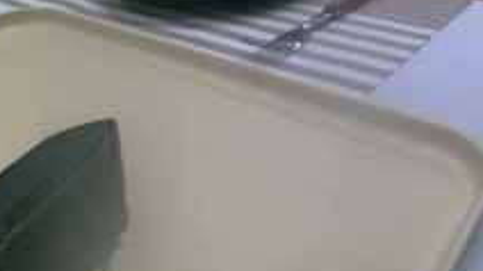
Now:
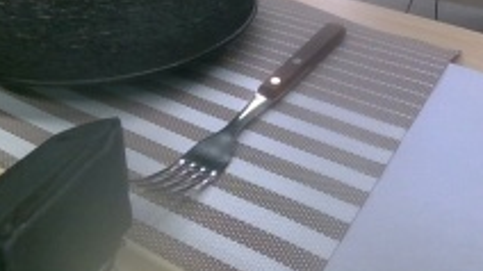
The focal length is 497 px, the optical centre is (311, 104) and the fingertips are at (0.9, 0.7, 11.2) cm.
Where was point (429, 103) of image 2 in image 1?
[456, 19]
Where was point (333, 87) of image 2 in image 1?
[381, 10]
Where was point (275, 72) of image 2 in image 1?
out of view
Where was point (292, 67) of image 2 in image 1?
out of view
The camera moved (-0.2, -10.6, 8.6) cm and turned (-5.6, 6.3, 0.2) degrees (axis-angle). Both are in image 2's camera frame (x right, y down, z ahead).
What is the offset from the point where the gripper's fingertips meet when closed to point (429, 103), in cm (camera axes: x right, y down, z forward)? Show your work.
In image 1: (456, 19)
Lens distortion: small
Without the rotation = (456, 19) rotated by (5.6, -6.3, -0.2) degrees = (400, -30)
Shift in y = -30 - 103 = -133 px
Pixels from centre = -30 - 104 = -134 px
Depth = (focal length × move down - pixels from centre × move ahead) / shift = (497 × (-10.6) - (-134) × 8.6) / (-133) = (-5268.2 - (-1152.4)) / (-133) = -4115.8 / (-133) = 30.9 cm
Right of the camera = (x - centre x) × depth / focal length = (429 - 311) × 30.9 / 497 = 7.3 cm
Down from the camera = (y - centre y) × depth / focal length = (103 - 104) × 30.9 / 497 = -0.1 cm
Offset = (right, down, depth) - fingertips = (7.3, -0.1, 30.9) - (0.9, 0.7, 11.2) = (6.4, -0.8, 19.7) cm
Would closing now pinch that exact spot? no
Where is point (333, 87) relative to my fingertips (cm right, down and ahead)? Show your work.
In image 1: (381, 10)
Lens distortion: small
Without the rotation = (381, 10) rotated by (5.6, -6.3, -0.2) degrees = (326, -40)
Shift in y = -40 - 87 = -127 px
Pixels from centre = -40 - 104 = -144 px
Depth = (focal length × move down - pixels from centre × move ahead) / shift = (497 × (-10.6) - (-144) × 8.6) / (-127) = (-5268.2 - (-1238.4)) / (-127) = -4029.8 / (-127) = 31.7 cm
Right of the camera = (x - centre x) × depth / focal length = (333 - 311) × 31.7 / 497 = 1.4 cm
Down from the camera = (y - centre y) × depth / focal length = (87 - 104) × 31.7 / 497 = -1.1 cm
Offset = (right, down, depth) - fingertips = (1.4, -1.1, 31.7) - (0.9, 0.7, 11.2) = (0.5, -1.8, 20.5) cm
Would closing now pinch that exact spot? no
